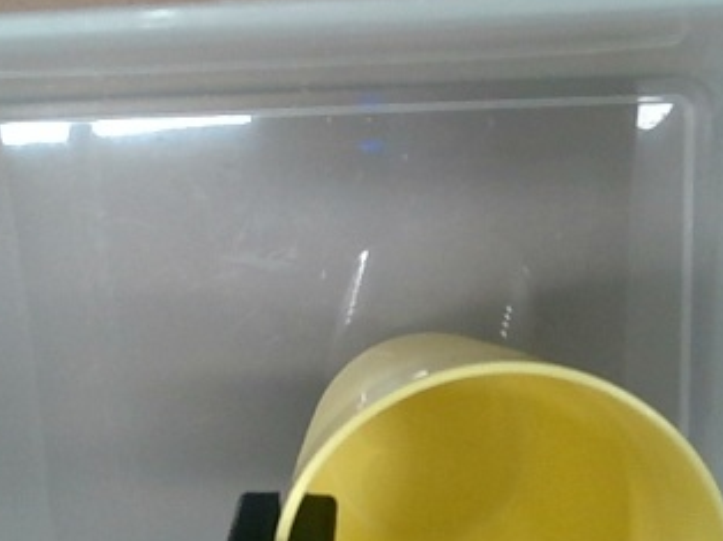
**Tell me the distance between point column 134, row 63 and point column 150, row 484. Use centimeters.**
12.4 cm or so.

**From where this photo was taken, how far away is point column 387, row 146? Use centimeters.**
The depth is 23.5 cm.

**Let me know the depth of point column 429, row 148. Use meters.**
The camera is 0.235 m from point column 429, row 148.

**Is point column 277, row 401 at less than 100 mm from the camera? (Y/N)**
N.

